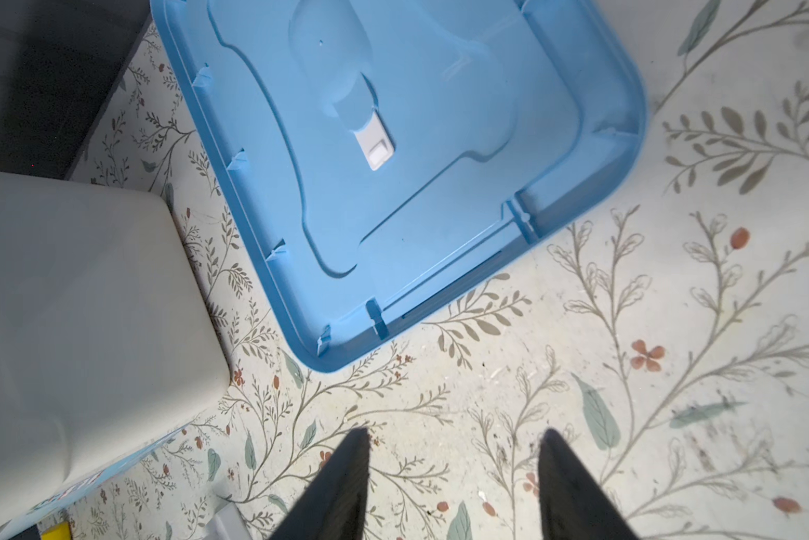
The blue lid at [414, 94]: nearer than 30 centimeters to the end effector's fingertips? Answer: yes
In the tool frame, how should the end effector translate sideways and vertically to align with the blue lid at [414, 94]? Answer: 1.9 centimeters left, then 7.2 centimeters up
